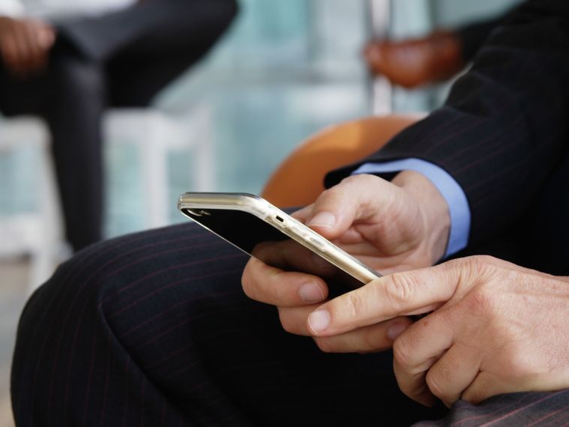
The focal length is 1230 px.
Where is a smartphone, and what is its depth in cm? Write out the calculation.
Pixel: (274, 236)
Edge pixels: (180, 195), (370, 280)
Span in the image = sqrt((370 - 180)^2 + (280 - 195)^2) = 208 px
Real span ≈ 11.1 cm
Depth = focal length * real span / span in the image = 1230 * 11.1 / 208 = 65.6 cm
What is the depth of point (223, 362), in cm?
74.9
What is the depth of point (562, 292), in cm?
68.0
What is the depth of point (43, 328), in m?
0.75
